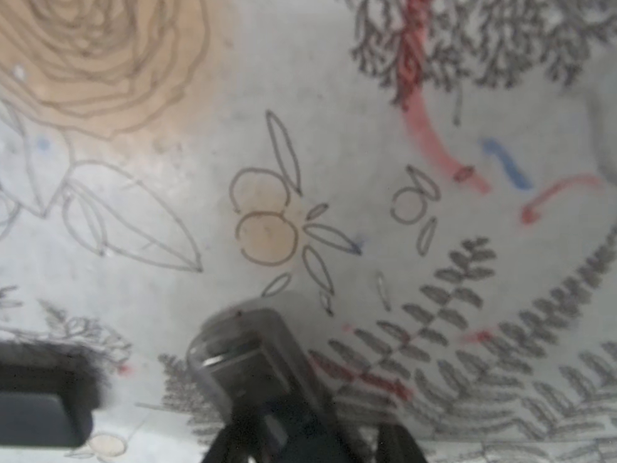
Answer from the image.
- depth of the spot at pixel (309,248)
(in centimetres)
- Maybe 7 centimetres.
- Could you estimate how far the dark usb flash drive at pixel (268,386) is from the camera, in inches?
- That's 3 inches.
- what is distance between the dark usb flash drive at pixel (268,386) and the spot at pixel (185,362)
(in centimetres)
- roughly 2 centimetres
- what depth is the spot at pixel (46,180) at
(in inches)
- Approximately 3 inches.
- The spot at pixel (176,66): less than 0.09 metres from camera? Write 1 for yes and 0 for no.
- 1
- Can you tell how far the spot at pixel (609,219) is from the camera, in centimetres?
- Close to 7 centimetres.
